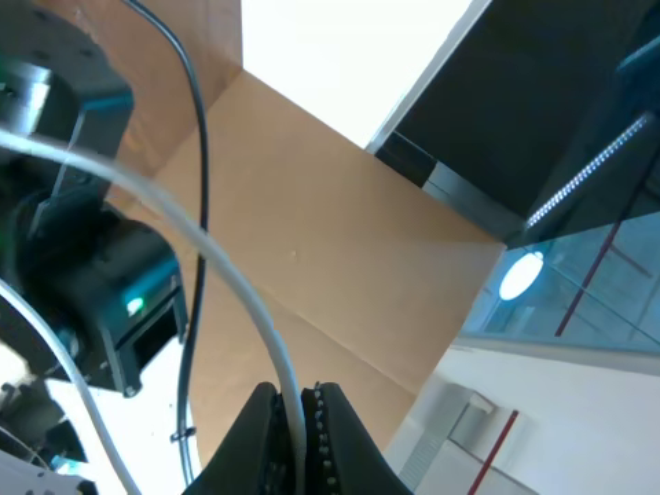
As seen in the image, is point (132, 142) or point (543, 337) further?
point (543, 337)

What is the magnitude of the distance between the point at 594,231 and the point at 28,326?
3.741 metres

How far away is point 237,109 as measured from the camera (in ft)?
3.418

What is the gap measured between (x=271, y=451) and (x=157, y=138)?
91.0cm

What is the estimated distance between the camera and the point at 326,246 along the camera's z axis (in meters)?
1.026

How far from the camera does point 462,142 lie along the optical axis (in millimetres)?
1036

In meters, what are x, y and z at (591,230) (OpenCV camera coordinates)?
(1.873, -0.124, 3.326)

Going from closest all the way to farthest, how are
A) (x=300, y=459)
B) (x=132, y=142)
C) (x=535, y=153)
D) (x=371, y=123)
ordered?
(x=300, y=459) < (x=132, y=142) < (x=371, y=123) < (x=535, y=153)

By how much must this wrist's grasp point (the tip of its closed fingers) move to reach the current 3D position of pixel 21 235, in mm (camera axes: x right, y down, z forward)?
(-128, -39, 91)

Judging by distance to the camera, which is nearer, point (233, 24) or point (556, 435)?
point (233, 24)

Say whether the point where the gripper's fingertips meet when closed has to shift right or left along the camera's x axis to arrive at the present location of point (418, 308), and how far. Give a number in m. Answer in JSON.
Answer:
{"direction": "right", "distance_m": 0.207}

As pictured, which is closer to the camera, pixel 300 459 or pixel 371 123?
pixel 300 459

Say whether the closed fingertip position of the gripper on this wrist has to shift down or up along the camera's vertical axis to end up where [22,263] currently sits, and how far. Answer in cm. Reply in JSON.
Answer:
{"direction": "up", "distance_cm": 2.7}

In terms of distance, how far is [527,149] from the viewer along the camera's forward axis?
1.033 m

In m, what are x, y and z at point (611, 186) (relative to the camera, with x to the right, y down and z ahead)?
(1.793, -0.392, 2.971)

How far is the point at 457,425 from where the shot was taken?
140.55 inches

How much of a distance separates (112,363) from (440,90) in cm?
90.0

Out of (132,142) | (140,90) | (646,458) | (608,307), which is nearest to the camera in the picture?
(140,90)

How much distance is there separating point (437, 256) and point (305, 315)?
0.337 metres

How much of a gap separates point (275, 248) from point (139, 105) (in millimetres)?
416

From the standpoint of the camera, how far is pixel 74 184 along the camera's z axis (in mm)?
193

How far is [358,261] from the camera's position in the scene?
1.031 metres

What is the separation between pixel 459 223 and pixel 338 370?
44.7 centimetres

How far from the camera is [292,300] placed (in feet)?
3.274

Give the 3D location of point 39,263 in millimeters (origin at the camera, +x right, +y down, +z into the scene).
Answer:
(-137, 7, 200)

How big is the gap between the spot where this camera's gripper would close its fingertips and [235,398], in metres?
0.930

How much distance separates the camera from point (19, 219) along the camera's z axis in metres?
0.184
